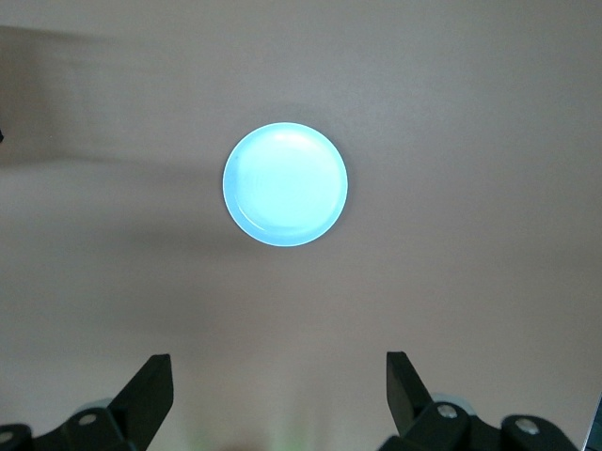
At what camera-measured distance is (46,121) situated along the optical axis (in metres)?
0.52

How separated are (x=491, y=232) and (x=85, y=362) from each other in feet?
2.34

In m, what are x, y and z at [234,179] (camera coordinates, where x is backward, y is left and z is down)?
(-0.548, 0.103, -0.071)

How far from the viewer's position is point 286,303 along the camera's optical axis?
603 mm

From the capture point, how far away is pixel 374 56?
20.27 inches

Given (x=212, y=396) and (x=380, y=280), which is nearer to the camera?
(x=380, y=280)

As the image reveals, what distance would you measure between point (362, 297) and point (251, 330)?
0.19m

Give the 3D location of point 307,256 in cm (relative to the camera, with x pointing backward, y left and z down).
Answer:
(-58.5, -0.6, 4.7)

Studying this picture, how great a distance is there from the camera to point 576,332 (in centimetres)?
63.6

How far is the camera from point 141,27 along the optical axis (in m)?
0.49

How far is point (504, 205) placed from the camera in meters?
0.57

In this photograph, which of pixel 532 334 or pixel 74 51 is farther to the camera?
pixel 532 334

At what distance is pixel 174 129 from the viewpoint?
1.738ft

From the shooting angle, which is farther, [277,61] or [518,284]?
[518,284]

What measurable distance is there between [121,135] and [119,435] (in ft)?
1.71

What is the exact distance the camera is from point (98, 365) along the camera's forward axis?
2.031ft

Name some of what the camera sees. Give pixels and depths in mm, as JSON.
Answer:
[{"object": "plate", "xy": [285, 184], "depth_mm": 555}]

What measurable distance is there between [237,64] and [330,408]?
59.5 cm
